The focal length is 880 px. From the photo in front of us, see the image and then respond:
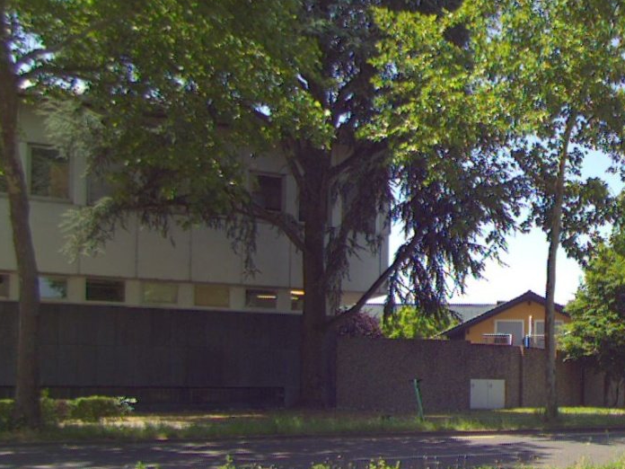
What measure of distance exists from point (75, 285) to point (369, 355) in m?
9.08

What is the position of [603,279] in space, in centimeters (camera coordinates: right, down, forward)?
(1115, 155, 3287)

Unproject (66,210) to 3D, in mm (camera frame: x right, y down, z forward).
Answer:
(-5922, -471, 24036)

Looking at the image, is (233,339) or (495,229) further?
(233,339)

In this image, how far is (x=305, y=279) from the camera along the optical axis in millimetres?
26248

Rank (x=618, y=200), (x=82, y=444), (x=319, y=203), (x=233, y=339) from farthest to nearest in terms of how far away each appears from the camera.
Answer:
(x=233, y=339), (x=319, y=203), (x=618, y=200), (x=82, y=444)

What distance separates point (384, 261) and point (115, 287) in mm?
8176

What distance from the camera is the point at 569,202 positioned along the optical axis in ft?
69.1

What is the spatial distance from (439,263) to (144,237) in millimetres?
8612

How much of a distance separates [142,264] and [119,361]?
2.80 meters

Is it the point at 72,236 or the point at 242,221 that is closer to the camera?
the point at 72,236

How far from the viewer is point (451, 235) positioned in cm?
2447

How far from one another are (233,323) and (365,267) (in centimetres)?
459

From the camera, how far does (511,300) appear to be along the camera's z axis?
210 feet

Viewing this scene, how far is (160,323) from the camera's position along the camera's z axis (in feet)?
91.3

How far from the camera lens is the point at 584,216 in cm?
2124

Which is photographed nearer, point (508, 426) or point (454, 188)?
point (508, 426)

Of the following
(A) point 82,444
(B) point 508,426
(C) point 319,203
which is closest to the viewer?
(A) point 82,444

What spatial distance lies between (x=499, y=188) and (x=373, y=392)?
11.4m

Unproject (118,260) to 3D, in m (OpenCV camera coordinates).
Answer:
(-5.41, 0.79, 27.17)

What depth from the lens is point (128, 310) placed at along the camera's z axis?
27.6 m

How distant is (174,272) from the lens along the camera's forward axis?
27590 mm

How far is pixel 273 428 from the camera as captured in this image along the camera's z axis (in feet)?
56.2
